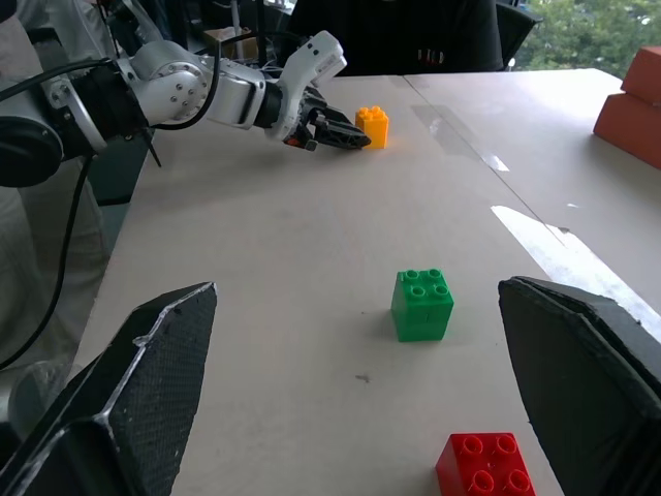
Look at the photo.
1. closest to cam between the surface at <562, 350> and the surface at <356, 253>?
The surface at <562, 350>.
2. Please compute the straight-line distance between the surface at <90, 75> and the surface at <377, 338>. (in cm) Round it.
Straight line: 31 cm.
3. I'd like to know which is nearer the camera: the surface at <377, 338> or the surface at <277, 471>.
The surface at <277, 471> is the nearer one.
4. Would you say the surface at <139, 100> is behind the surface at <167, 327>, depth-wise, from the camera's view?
yes
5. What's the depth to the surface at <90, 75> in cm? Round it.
Approximately 33 cm.
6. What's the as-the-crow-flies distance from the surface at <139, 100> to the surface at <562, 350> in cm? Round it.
They're about 37 cm apart.
